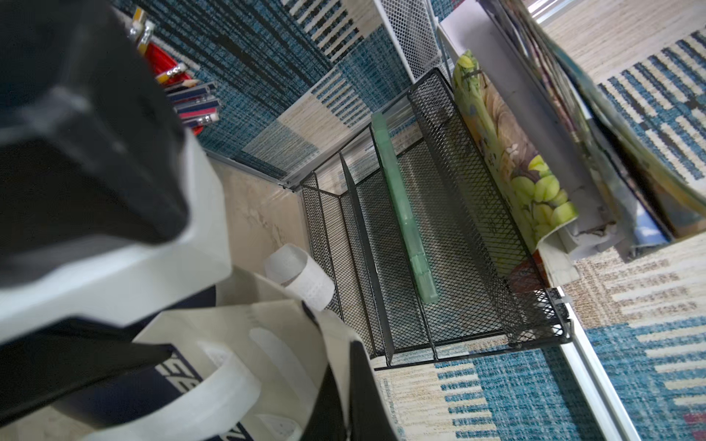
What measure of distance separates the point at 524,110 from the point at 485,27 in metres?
0.10

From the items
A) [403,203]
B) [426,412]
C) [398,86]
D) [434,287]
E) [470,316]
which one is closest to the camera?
[434,287]

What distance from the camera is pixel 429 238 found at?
0.45 meters

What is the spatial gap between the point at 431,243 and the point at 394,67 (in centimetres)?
30.2

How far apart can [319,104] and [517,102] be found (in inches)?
13.69

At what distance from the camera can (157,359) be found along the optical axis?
123 mm

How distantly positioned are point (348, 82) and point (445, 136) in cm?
22.5

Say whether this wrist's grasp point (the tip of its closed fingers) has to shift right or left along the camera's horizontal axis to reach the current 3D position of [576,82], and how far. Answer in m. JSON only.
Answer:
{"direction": "right", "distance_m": 0.147}

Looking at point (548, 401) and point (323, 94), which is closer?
point (548, 401)

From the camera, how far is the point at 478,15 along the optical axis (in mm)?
247

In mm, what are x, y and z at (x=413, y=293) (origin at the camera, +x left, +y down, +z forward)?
(-114, 124, 443)

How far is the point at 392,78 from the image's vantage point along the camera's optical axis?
0.47 metres

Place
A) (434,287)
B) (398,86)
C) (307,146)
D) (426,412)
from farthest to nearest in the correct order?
(307,146)
(398,86)
(426,412)
(434,287)

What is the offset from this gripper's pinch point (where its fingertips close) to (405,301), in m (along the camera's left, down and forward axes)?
(-0.101, 0.089, 0.352)

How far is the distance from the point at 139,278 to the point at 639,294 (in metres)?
0.46

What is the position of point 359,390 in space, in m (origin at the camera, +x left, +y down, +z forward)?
(-0.003, 0.045, 0.070)

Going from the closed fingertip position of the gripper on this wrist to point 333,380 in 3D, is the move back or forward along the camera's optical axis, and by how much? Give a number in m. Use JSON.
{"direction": "back", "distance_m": 0.022}

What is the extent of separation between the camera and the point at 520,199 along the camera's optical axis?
207 millimetres

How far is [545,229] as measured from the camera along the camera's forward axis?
0.19 m

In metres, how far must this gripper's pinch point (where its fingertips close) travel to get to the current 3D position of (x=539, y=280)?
0.22

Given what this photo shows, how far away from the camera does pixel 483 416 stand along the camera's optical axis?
0.36 meters

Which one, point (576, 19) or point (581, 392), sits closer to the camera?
point (581, 392)

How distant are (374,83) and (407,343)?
0.44m

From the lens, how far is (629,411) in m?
0.28

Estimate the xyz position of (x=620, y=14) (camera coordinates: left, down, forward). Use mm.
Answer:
(-386, -270, 352)

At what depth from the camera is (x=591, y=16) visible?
0.37 m

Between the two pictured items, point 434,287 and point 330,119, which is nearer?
point 434,287
